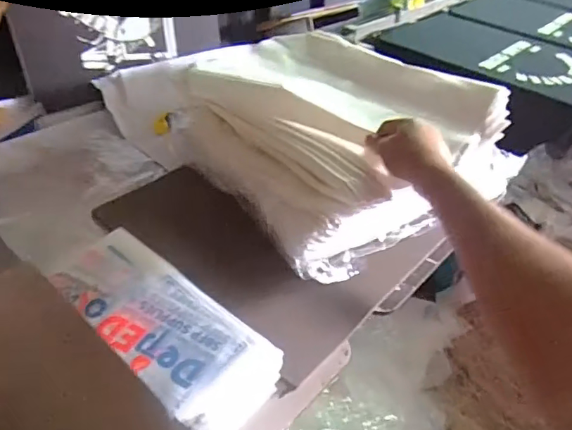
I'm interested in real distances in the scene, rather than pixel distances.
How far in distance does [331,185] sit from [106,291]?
0.298 metres

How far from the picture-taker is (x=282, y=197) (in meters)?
0.657

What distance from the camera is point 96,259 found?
1.919 ft

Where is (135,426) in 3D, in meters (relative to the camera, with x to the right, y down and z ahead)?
(-0.108, 0.152, 0.352)

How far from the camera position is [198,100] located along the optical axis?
801 millimetres

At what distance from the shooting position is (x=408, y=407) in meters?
1.399

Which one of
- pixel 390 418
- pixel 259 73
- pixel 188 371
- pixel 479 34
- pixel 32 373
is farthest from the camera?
pixel 479 34

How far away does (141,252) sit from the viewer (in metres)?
0.597

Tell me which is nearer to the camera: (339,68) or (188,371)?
(188,371)

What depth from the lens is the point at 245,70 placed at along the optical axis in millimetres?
809

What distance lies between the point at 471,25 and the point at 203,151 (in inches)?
48.24

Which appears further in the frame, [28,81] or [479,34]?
[479,34]

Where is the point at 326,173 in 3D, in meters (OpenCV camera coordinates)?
(0.051, -0.052, 0.634)

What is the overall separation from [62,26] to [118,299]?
51.7cm

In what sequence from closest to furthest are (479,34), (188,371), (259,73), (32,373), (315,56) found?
(32,373) → (188,371) → (259,73) → (315,56) → (479,34)

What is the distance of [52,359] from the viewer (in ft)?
1.270

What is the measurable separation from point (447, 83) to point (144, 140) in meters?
0.512

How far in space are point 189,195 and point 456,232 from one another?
0.384m

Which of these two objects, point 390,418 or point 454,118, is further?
point 390,418

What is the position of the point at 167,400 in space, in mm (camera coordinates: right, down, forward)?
(-110, 171, 454)

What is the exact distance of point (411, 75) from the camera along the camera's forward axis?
2.699ft

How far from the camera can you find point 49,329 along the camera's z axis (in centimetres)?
40.6

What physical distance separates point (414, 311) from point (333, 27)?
0.883 m
